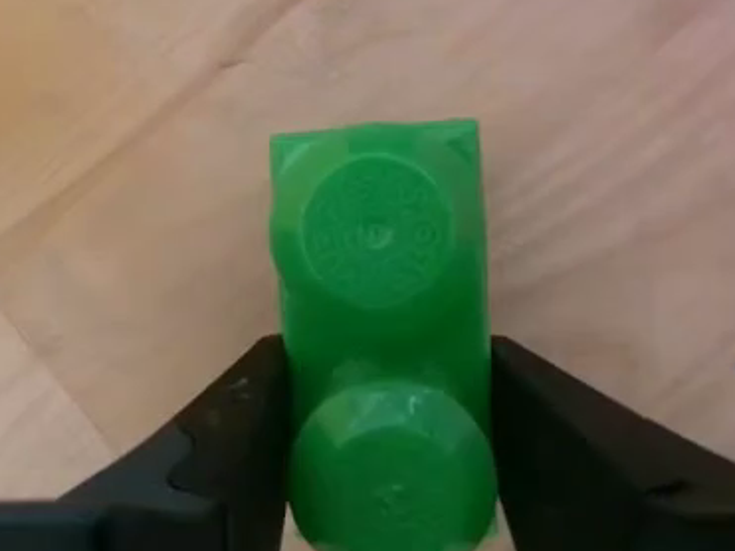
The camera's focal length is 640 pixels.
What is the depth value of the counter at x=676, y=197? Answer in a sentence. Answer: Its depth is about 11.2 cm.
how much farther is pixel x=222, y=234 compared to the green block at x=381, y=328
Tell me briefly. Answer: Estimated 3.1 cm.
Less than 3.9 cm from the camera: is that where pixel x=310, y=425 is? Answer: no
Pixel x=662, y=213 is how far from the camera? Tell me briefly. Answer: Depth: 11.2 cm.
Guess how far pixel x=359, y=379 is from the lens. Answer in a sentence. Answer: It's roughly 8.5 cm from the lens.
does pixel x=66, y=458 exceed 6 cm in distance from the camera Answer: yes
